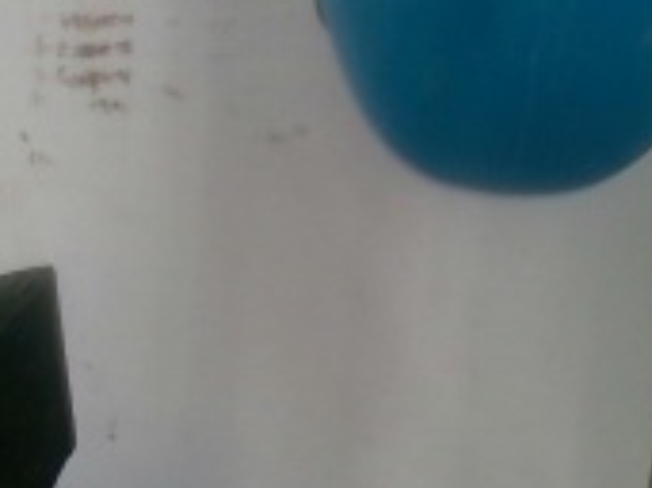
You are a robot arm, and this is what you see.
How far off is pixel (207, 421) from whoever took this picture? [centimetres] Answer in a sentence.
Pixel (207, 421) appears at a camera distance of 34.5 cm.
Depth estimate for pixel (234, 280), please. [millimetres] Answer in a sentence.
Along the camera's viewing axis, pixel (234, 280) is 335 mm out.
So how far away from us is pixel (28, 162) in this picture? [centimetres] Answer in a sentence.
Pixel (28, 162) appears at a camera distance of 33.8 cm.
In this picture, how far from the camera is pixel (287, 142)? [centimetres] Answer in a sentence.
Pixel (287, 142) is at a depth of 32.5 cm.
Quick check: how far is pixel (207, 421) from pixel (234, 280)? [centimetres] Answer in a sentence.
The real-world distance between pixel (207, 421) and pixel (234, 280) is approximately 6.1 cm.
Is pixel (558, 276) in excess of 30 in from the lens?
No.
